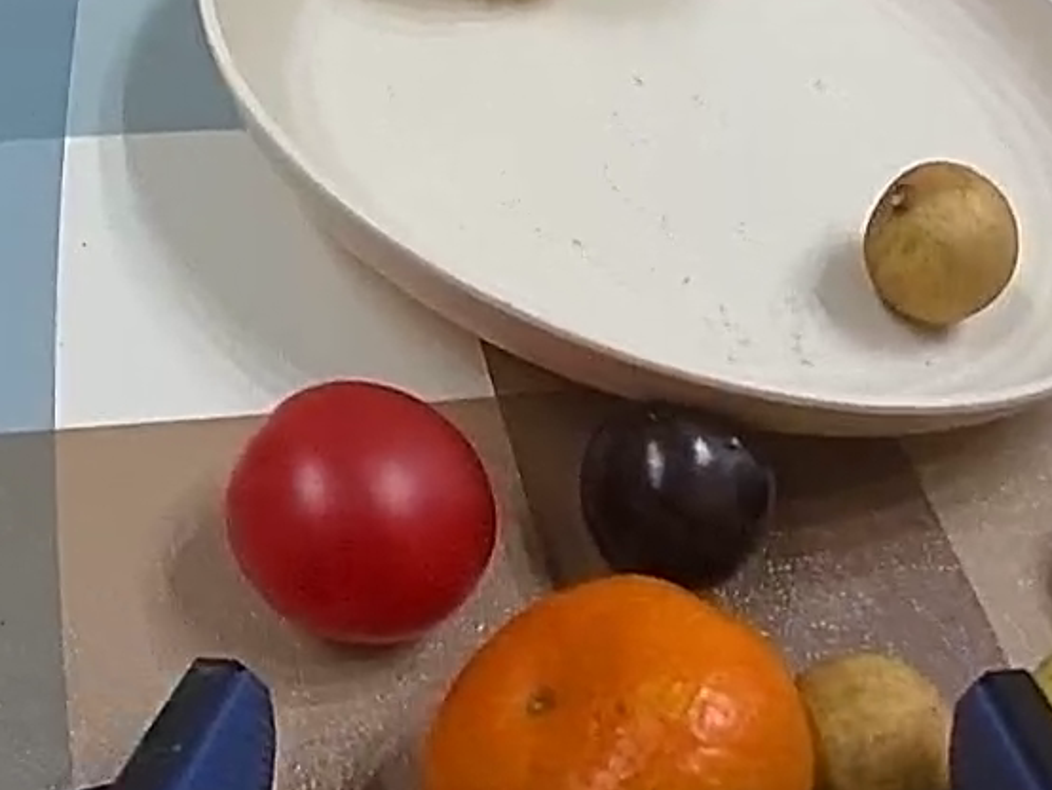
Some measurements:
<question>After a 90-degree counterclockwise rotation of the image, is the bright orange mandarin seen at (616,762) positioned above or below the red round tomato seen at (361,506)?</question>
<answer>Above.</answer>
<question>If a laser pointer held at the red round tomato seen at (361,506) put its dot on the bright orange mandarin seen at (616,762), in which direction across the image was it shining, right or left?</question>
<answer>Right.</answer>
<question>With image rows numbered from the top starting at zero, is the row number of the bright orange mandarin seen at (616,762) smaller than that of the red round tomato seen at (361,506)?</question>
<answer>No.</answer>
